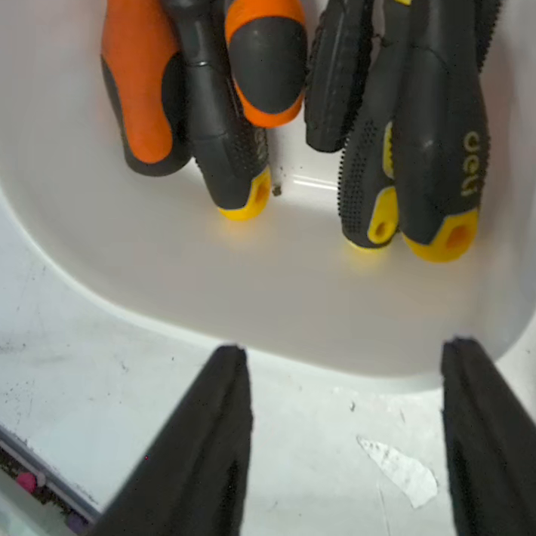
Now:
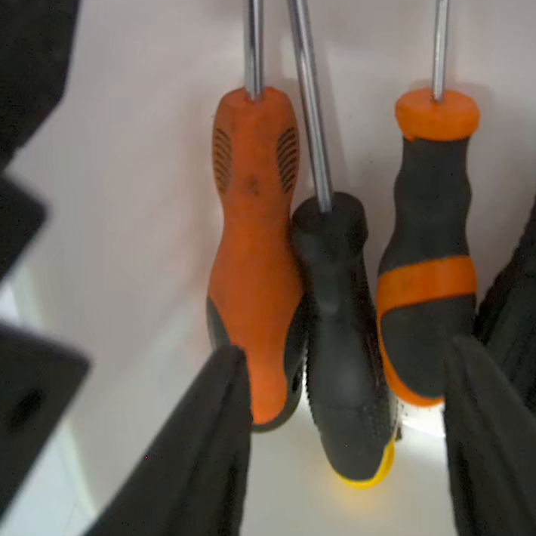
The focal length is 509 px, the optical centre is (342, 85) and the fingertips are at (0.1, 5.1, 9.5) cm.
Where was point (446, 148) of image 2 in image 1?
out of view
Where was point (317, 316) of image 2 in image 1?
[186, 62]
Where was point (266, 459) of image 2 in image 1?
[162, 202]
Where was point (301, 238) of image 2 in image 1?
out of view
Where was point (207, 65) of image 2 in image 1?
out of view
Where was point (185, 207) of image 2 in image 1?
out of view
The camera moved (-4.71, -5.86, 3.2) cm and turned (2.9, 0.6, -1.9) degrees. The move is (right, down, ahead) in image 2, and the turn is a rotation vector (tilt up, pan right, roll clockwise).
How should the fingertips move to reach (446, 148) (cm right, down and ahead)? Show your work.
In image 1: out of view, so can't triangulate
Estimated depth ≈ 11.7 cm
Right of the camera = (x - centre x) · depth / focal length = (446 - 342) · 11.7 / 509 = 2.4 cm
Down from the camera = (y - centre y) · depth / focal length = (148 - 85) · 11.7 / 509 = 1.4 cm
From the fingertips = (right, down, depth) - fingertips = (2.4, 1.4, 11.7) - (0.1, 5.1, 9.5) = (2.3, -3.7, 2.2) cm
Would closing now pinch that exact spot? no
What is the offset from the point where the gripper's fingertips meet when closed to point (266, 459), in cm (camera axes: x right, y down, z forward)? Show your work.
In image 1: (162, 202)
Lens distortion: small
Without the rotation = (162, 202) rotated by (-2.9, -0.6, 1.9) degrees = (149, 224)
Parallax in y = 224 - 459 = -235 px
Pixels from centre = 224 - 85 = 139 px
Depth = (focal length · move down - pixels from centre · move ahead) / parallax = (509 · (-5.86) - 139 · 3.2) / (-235) = (-2982.74 - 444.8) / (-235) = -3427.54 / (-235) = 14.6 cm
Right of the camera ≈ -2.2 cm
Down from the camera ≈ 10.0 cm
From the fingertips = (right, down, depth) - fingertips = (-2.2, 10.0, 14.6) - (0.1, 5.1, 9.5) = (-2.3, 4.9, 5.1) cm
Would closing now pinch that exact spot? no
